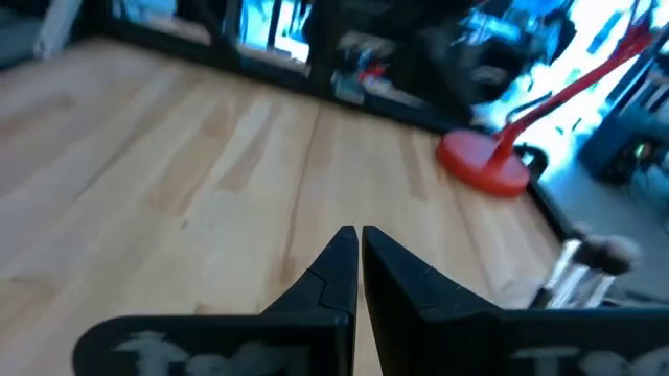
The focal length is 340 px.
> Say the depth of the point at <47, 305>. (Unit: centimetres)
22.4 cm
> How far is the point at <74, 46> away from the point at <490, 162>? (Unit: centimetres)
65.2 cm
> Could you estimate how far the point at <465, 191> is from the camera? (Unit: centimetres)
48.6 cm
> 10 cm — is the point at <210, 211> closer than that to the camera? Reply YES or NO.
NO
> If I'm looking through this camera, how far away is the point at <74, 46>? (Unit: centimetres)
50.4 cm
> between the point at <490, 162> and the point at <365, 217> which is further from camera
the point at <490, 162>
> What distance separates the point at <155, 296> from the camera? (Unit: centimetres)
24.8 cm
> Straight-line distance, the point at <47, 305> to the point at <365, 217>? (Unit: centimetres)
27.9 cm
